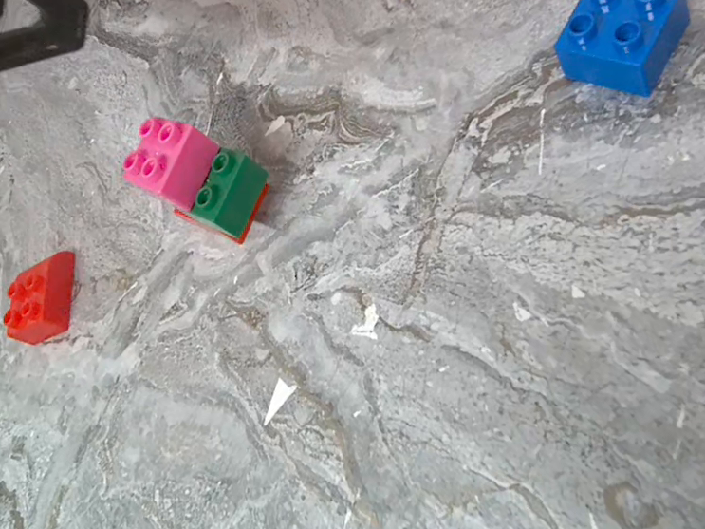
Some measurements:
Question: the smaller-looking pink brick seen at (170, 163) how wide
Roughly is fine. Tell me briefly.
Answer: Maybe 35 mm.

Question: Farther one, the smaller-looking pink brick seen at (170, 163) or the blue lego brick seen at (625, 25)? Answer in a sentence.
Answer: The smaller-looking pink brick, it's more distant.

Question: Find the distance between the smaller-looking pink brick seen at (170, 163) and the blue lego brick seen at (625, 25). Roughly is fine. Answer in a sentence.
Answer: I'd say 185 mm.

